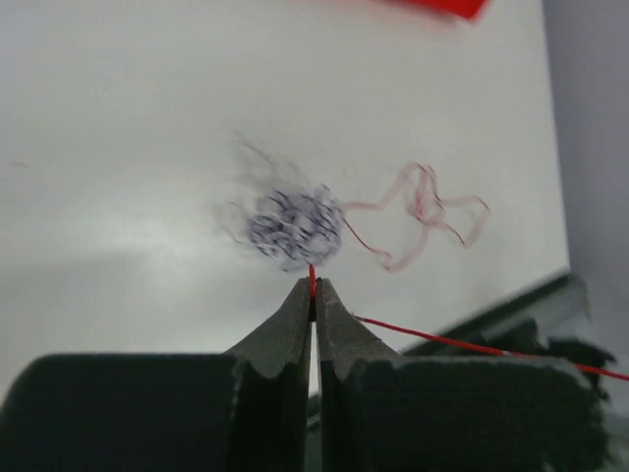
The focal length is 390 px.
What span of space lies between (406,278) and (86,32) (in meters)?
0.410

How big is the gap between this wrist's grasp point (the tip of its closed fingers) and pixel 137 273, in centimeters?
23.1

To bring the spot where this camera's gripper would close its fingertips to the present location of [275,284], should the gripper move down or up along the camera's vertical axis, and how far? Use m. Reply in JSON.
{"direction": "down", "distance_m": 0.026}

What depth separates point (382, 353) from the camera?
0.251 ft

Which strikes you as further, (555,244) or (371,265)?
(555,244)

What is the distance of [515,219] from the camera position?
0.614 meters

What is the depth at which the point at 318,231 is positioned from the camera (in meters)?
0.419

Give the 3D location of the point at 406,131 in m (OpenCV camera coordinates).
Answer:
(0.113, -0.140, 0.488)

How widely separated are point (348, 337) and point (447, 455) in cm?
5.9

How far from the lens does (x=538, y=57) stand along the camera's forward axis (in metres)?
0.648

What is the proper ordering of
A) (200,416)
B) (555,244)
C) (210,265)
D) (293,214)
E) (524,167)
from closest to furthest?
(200,416) < (210,265) < (293,214) < (524,167) < (555,244)

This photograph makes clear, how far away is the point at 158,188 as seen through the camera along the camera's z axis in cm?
33.4

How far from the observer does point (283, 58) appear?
0.396 metres

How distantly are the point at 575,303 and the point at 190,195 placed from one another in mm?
725

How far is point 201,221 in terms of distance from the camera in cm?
35.4

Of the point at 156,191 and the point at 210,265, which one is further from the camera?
the point at 210,265

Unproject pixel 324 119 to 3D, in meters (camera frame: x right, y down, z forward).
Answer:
(0.009, -0.134, 0.423)

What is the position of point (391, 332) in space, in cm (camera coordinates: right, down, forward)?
(9.3, 11.2, 47.8)

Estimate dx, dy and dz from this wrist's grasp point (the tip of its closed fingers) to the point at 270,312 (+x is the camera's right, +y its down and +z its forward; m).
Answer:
(-0.045, 0.054, 0.241)

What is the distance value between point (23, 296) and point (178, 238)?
0.395 ft

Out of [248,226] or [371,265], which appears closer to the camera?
[248,226]

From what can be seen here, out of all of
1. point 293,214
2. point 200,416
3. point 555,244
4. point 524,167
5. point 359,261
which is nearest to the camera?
point 200,416

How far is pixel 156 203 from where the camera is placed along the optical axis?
1.092ft

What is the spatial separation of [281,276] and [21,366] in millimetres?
223

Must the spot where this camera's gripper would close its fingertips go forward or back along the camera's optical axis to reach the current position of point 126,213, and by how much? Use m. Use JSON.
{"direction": "forward", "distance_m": 0.171}

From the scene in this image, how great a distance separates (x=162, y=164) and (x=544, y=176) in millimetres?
623

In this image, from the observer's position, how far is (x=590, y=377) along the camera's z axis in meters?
0.478
